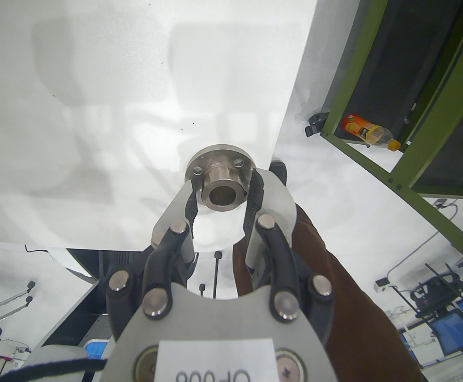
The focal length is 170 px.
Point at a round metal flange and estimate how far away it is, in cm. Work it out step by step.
Pixel: (220, 181)
Opposite edges: (209, 208), (227, 145)
Apparent span = √((227 - 209)² + (208 - 145)²) = 66 px
Physical span ≈ 4.6 cm
Distance from the camera = focal length · physical span / apparent span = 170 · 4.6 / 66 = 11.8 cm
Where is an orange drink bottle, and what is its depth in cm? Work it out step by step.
Pixel: (369, 131)
Opposite edges: (342, 120), (400, 146)
Apparent span = √((400 - 342)² + (146 - 120)²) = 64 px
Physical span ≈ 19.1 cm
Distance from the camera = focal length · physical span / apparent span = 170 · 19.1 / 64 = 50.7 cm
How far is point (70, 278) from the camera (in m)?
1.314
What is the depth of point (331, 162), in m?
0.841
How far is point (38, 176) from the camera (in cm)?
12.6
